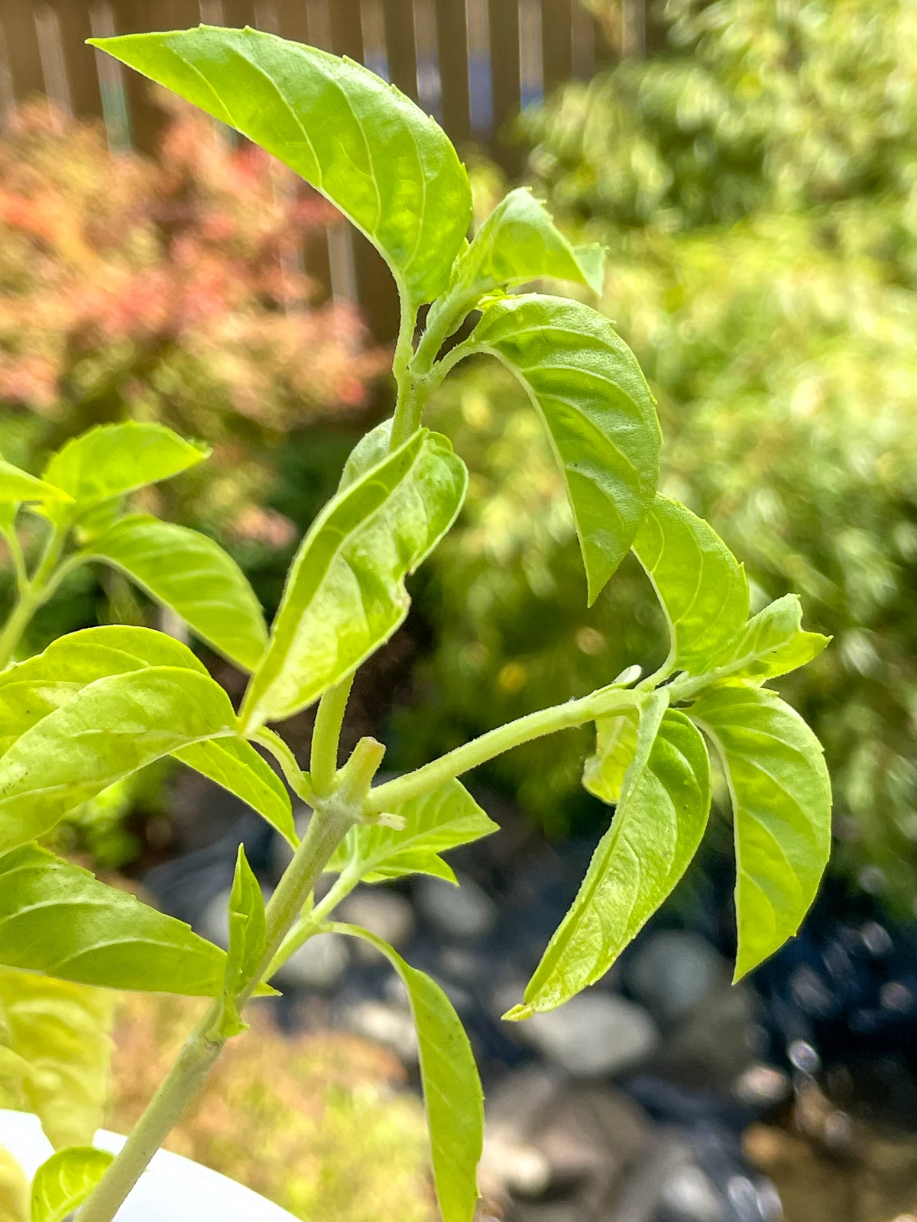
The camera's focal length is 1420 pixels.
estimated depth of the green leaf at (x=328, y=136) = 6.3 inches
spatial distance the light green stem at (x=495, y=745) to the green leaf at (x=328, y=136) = 3.0 inches
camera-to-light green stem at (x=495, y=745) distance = 7.1 inches
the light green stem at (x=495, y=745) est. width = 0.1 inches
